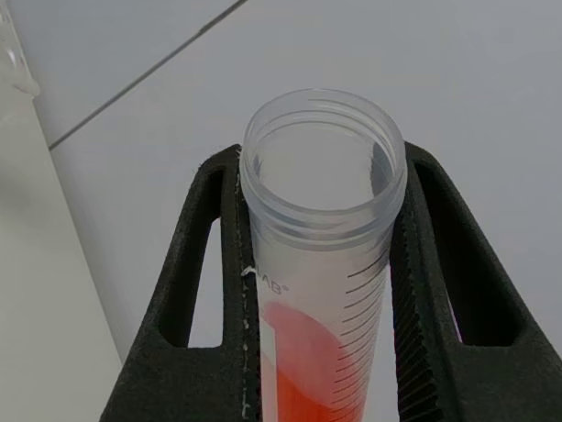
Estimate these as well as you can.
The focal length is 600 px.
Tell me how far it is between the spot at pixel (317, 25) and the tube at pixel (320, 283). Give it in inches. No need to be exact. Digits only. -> 13
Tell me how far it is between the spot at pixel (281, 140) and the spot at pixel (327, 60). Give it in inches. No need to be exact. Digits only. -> 11
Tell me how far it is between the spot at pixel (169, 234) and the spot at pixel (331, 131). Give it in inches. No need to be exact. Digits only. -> 12
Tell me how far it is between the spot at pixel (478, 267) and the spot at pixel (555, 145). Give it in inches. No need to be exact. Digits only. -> 11
